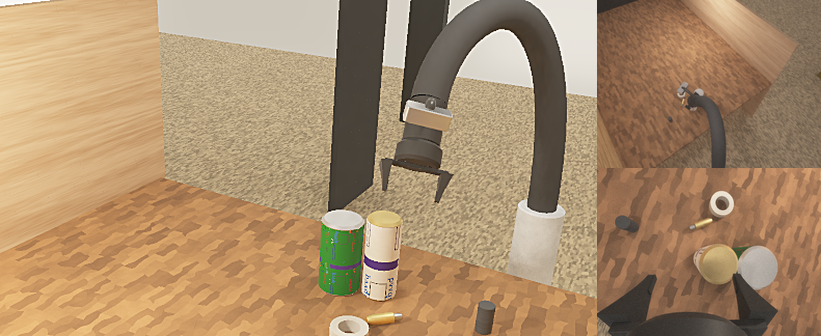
Measured point to point, the can located at 716,263 and the plug located at 701,224 are 14.1 centimeters apart.
Along the camera's viewing axis, the plug located at 701,224 is 27.2 centimeters out.
The distance from the cylinder located at 626,224 to the point at 802,253 is 42.2 centimeters.
In the comparison between the point at 624,193 and the cylinder located at 626,224, the closer to the camera is the cylinder located at 626,224.
The Euclidean distance from the point at 793,278 to the point at 670,283 measures 31.8 centimeters.
